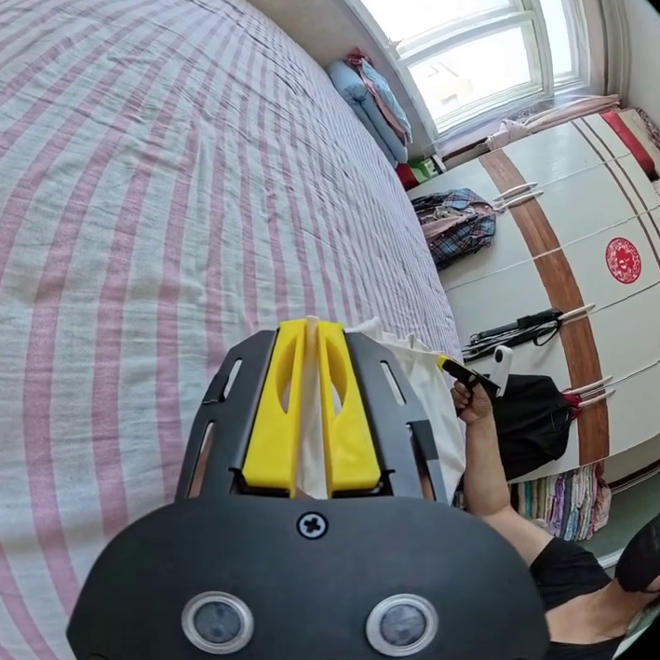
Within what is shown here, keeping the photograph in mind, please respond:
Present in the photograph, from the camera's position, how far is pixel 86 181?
0.127 meters

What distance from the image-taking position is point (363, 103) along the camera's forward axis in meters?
1.274

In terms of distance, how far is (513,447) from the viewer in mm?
1623

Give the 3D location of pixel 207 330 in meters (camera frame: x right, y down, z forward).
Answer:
(-0.103, 0.001, 0.204)

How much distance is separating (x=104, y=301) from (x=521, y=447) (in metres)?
2.354

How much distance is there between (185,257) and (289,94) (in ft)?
2.211

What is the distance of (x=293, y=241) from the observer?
350 mm

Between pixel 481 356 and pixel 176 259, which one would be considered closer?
pixel 176 259

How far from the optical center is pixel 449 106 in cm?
220.8

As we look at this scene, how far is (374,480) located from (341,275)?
15.09 inches

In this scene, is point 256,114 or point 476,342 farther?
point 476,342

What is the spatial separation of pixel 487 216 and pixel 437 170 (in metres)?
0.914

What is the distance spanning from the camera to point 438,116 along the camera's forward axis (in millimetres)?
2333

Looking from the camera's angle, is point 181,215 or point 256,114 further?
point 256,114

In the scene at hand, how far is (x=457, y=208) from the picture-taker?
79.18 inches

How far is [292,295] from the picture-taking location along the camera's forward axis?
1.022 feet

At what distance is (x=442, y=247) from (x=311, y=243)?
203.6cm

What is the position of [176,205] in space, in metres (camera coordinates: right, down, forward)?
(-0.145, -0.120, 0.206)

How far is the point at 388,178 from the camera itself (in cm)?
126.8

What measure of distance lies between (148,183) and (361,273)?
399 millimetres

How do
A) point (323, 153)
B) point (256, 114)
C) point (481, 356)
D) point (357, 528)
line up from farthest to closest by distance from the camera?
point (481, 356) > point (323, 153) > point (256, 114) > point (357, 528)

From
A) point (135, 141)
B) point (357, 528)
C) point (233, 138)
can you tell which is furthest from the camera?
point (233, 138)

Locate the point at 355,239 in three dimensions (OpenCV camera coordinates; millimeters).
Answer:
(56, -192, 540)
